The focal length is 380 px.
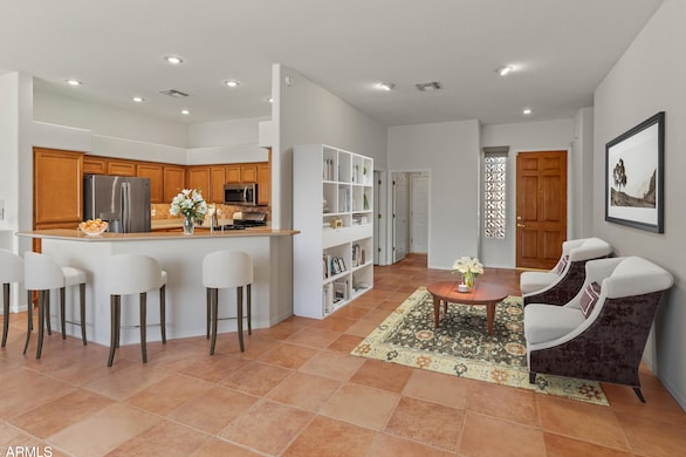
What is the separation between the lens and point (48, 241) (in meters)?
4.12

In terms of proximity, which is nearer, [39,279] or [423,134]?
[39,279]

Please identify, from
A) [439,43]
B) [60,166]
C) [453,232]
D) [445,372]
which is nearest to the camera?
[445,372]

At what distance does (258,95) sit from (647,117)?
15.6ft

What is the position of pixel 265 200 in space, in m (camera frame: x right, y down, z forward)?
(-1.41, -0.50, 6.96)

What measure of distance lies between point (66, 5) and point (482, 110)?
599 centimetres

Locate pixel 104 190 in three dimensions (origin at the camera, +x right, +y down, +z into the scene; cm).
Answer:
(-360, -58, 581)

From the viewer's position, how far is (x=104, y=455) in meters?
2.12

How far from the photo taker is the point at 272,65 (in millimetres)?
4477

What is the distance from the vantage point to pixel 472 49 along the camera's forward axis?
4053 millimetres

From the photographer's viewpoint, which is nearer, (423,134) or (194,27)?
(194,27)

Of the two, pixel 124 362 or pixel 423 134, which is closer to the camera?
pixel 124 362

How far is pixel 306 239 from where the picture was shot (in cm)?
468

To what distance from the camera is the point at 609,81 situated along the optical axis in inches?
182

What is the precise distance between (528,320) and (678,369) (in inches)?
38.4

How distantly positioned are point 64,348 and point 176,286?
43.5 inches

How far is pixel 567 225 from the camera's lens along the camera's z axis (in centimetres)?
746

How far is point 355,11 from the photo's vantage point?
3215mm

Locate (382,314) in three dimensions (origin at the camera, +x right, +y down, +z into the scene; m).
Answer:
(0.49, 1.07, 4.78)

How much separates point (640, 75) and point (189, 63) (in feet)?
15.3

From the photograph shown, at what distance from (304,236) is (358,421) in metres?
2.56

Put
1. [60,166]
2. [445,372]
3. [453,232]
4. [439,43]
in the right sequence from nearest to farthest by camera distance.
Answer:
[445,372] → [439,43] → [60,166] → [453,232]

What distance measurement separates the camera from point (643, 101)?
342 centimetres
